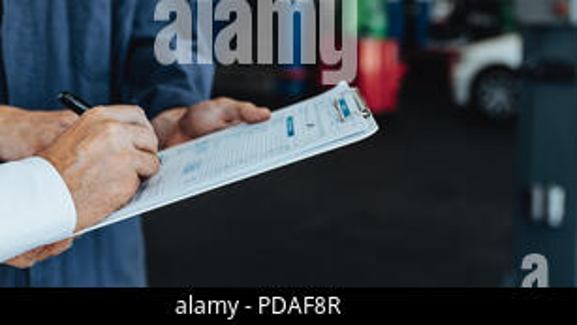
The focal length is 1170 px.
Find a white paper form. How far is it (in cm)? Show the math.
Location: (254, 149)
Edge pixels: (93, 228), (363, 108)
Apparent size = sqrt((363 - 93)^2 + (228 - 108)^2) = 295 px
Actual size: about 26.3 cm
Depth = focal length * actual size / apparent size = 1170 * 26.3 / 295 = 104.3 cm
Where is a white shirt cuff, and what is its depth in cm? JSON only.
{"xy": [10, 211], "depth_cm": 96.9}
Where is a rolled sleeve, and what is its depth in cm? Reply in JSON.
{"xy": [145, 29], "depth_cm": 134.3}
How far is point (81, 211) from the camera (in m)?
1.000
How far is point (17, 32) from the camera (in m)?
1.240
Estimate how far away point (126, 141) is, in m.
1.020
